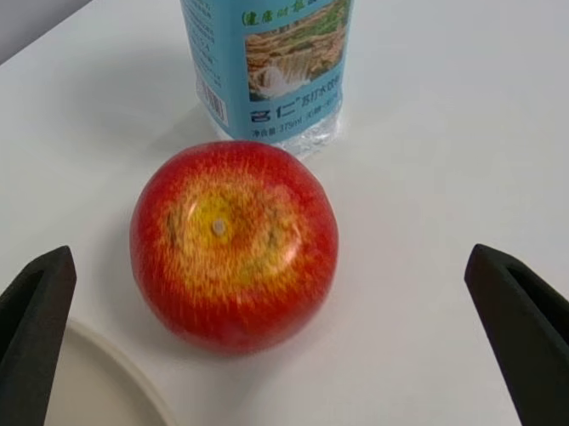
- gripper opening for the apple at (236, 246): 7.0 cm
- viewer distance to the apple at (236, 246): 17.4 cm
